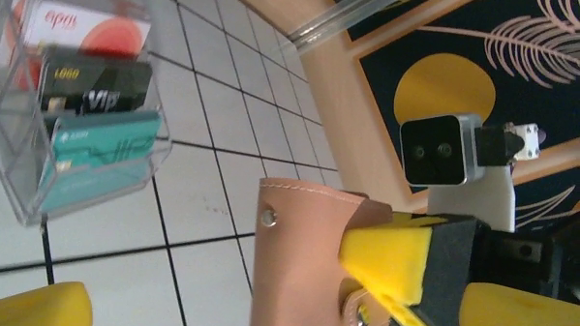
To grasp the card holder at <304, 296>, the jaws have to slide right.
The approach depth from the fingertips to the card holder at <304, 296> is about 1.6 in.
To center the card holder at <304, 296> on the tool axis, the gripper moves 0.5 in right and 1.5 in down.
